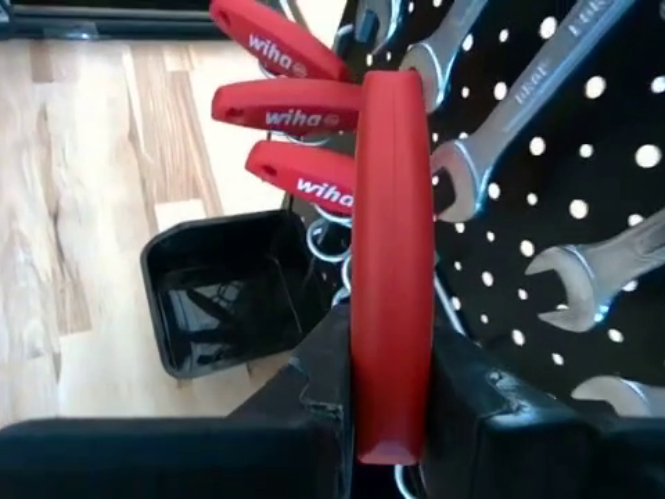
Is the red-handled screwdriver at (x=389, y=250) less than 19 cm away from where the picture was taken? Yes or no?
Yes

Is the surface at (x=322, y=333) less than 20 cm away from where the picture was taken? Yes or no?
Yes

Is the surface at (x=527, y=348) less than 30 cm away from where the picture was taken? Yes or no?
Yes

